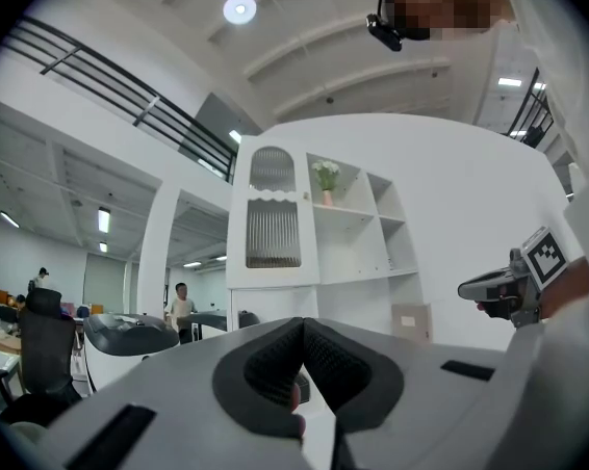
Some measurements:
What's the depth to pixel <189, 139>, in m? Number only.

1.9

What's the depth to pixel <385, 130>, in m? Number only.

1.3

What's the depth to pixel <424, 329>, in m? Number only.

0.6

